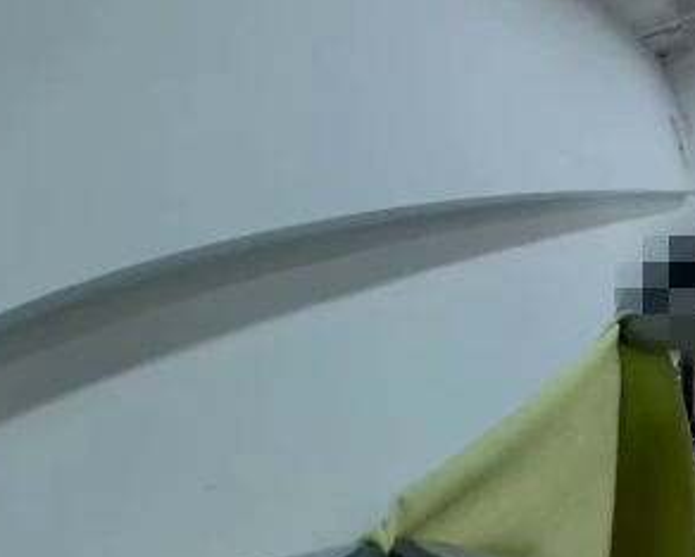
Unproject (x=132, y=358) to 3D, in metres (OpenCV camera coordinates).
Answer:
(-0.427, 0.138, 0.654)

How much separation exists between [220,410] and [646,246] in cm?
267.7

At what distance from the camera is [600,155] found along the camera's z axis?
148.4 cm

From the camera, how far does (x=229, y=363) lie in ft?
2.419

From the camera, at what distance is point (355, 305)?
901mm

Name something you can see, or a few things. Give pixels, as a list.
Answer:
- fabric [579, 472]

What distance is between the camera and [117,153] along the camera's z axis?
57.5cm

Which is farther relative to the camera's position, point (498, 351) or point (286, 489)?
point (498, 351)

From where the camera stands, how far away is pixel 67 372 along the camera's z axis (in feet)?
1.943

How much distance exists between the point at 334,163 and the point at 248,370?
0.471 m

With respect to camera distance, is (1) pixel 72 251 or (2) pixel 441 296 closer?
(1) pixel 72 251

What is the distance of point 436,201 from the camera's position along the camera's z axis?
2.894ft

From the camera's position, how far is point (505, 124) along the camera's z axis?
1.105 metres

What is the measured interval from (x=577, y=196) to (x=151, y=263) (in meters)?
1.588

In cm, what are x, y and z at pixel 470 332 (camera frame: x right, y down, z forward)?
(37.9, 15.7, 106.7)

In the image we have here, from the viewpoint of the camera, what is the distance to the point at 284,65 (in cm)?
76.1

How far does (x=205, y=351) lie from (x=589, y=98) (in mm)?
2002

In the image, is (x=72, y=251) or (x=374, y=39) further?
(x=374, y=39)
